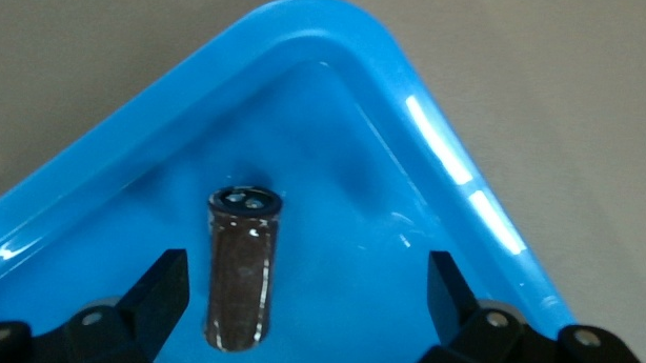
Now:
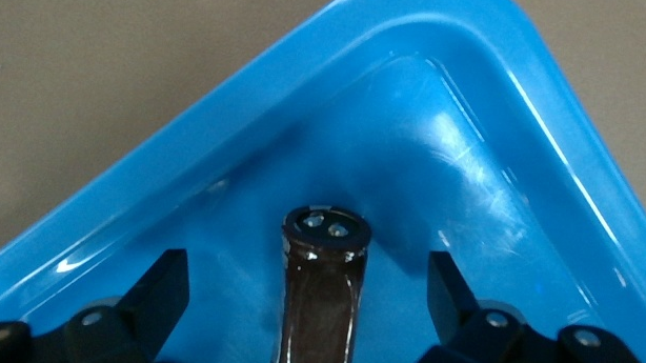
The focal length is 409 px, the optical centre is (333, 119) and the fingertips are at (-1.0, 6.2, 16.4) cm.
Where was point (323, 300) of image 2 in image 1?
[241, 259]
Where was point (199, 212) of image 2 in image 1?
[139, 190]
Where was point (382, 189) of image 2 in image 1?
[294, 170]
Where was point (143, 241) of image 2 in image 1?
[89, 220]
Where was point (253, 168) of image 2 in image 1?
[186, 153]
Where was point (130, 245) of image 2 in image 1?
[77, 225]
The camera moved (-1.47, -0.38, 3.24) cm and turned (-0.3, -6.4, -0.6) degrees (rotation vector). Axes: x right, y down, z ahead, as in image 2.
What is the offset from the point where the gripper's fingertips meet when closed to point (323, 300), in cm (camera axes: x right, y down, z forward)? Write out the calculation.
In image 1: (241, 259)
Lens distortion: small
Without the rotation = (241, 259) rotated by (0.3, 6.4, 0.6) degrees = (287, 253)
Shift in y = 253 − 300 = -47 px
Pixels from centre = 253 − 119 = 134 px
Depth = (focal length × move down − pixels from centre × move ahead) / shift = (409 × (-0.38) − 134 × 3.24) / (-47) = (-155.42 − 434.16) / (-47) = -589.58 / (-47) = 12.5 cm
Right of the camera = (x − centre x) × depth / focal length = (323 − 333) × 12.5 / 409 = -0.3 cm
Down from the camera = (y − centre y) × depth / focal length = (300 − 119) × 12.5 / 409 = 5.5 cm
From the fingertips = (right, down, depth) − fingertips = (-0.3, 5.5, 12.5) − (-1.0, 6.2, 16.4) = (0.7, -0.7, -3.9) cm
Would closing now pinch that exact spot? maybe
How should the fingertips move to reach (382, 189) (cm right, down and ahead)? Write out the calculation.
In image 1: (294, 170)
Lens distortion: small
Without the rotation = (294, 170) rotated by (0.3, 6.4, 0.6) degrees = (339, 167)
Shift in x = 339 − 382 = -43 px
Pixels from centre = 339 − 333 = 6 px
Depth = (focal length × move right − pixels from centre × move ahead) / shift = (409 × (-1.47) − 6 × 3.24) / (-43) = (-601.23 − 19.44) / (-43) = -620.67 / (-43) = 14.4 cm
Right of the camera = (x − centre x) × depth / focal length = (382 − 333) × 14.4 / 409 = 1.7 cm
Down from the camera = (y − centre y) × depth / focal length = (189 − 119) × 14.4 / 409 = 2.5 cm
From the fingertips = (right, down, depth) − fingertips = (1.7, 2.5, 14.4) − (-1.0, 6.2, 16.4) = (2.7, -3.7, -2.0) cm
Would closing now pinch that exact spot? no
